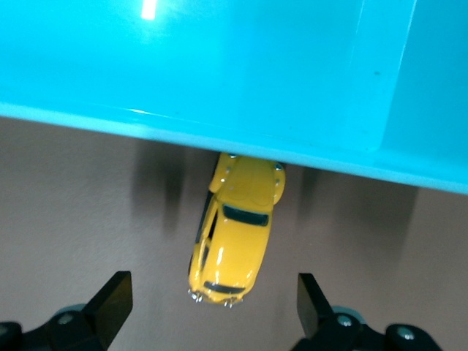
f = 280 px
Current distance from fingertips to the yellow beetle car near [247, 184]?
0.059 m

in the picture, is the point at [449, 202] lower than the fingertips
no

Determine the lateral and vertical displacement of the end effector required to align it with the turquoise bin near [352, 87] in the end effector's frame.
right: 0.097 m; up: 0.120 m

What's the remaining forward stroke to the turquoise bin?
0.057 m

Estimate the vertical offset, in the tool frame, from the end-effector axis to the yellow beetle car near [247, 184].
up: 0.053 m

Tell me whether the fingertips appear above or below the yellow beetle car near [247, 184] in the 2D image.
below

